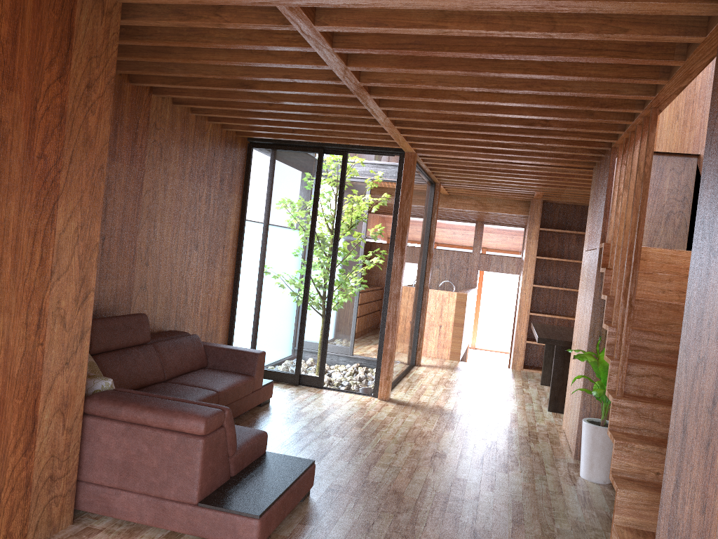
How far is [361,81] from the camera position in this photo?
3.52m

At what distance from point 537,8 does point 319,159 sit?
379cm

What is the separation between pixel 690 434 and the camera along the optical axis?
200cm

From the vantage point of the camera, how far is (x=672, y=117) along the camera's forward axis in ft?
20.8

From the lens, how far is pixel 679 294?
4.03m

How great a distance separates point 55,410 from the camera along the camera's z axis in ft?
8.44

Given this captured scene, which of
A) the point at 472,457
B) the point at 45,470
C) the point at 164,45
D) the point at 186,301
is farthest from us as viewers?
the point at 186,301

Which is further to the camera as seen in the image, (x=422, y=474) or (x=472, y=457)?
(x=472, y=457)

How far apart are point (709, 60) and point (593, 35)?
21.7 inches

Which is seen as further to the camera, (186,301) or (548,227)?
(548,227)

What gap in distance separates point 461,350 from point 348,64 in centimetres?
600

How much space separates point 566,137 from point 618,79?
1.41 meters

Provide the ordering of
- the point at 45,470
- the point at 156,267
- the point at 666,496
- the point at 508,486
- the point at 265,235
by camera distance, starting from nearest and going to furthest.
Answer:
1. the point at 666,496
2. the point at 45,470
3. the point at 508,486
4. the point at 156,267
5. the point at 265,235

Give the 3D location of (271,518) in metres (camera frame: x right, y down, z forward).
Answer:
(-0.43, 1.09, 2.76)

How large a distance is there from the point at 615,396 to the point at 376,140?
10.1 ft

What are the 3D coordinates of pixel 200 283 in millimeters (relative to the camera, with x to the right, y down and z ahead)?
(-1475, 88, 5427)

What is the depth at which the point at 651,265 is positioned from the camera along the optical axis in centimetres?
426

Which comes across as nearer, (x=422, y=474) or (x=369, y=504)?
(x=369, y=504)

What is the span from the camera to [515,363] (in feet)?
27.3

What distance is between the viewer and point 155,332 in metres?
4.81

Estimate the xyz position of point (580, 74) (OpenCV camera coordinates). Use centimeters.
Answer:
(102, -96, 299)

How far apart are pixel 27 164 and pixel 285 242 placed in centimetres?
374

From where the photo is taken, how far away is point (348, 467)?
3.87m
